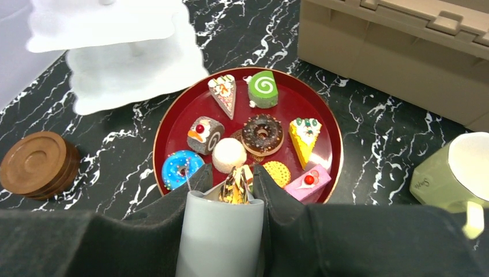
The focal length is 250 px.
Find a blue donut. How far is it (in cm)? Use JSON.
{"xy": [184, 160], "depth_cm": 38.9}
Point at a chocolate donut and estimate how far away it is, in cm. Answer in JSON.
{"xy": [262, 133], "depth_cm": 40.2}
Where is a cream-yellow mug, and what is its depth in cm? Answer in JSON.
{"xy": [448, 187], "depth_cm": 28.5}
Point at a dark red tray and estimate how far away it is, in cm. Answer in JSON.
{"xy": [301, 104], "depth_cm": 44.8}
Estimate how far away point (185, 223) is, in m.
0.08
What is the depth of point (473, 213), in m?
0.27
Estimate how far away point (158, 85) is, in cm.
47.3
